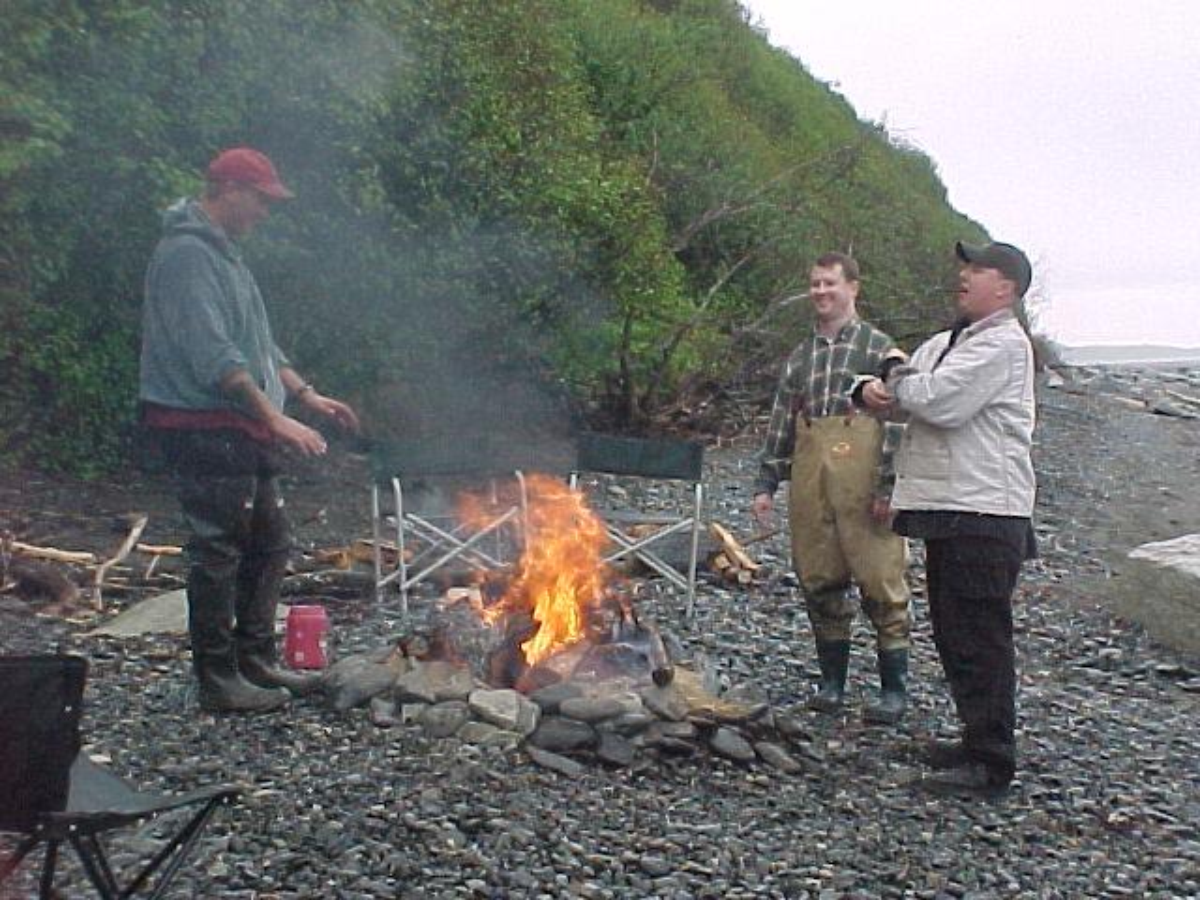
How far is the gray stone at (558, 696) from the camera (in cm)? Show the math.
Edge pixels: (534, 702), (580, 686)
Physical size ≈ 19.4 cm
Size in pixels = sqrt((580 - 534)^2 + (702 - 686)^2) = 49 px
Focal length ≈ 1430 px
Distance = focal length * physical size / size in pixels = 1430 * 19.4 / 49 = 566.2 cm
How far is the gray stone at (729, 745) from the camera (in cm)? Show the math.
Edge pixels: (712, 733), (755, 759)
Physical size ≈ 19.6 cm
Size in pixels = sqrt((755 - 712)^2 + (759 - 733)^2) = 50 px
Distance = focal length * physical size / size in pixels = 1430 * 19.6 / 50 = 560.6 cm
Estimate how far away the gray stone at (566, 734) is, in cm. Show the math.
Edge pixels: (535, 729), (594, 743)
Physical size ≈ 23.4 cm
Size in pixels = sqrt((594 - 535)^2 + (743 - 729)^2) = 61 px
Distance = focal length * physical size / size in pixels = 1430 * 23.4 / 61 = 548.6 cm
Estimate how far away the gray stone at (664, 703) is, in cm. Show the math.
Edge pixels: (642, 699), (687, 709)
Physical size ≈ 18.4 cm
Size in pixels = sqrt((687 - 642)^2 + (709 - 699)^2) = 46 px
Distance = focal length * physical size / size in pixels = 1430 * 18.4 / 46 = 572.0 cm
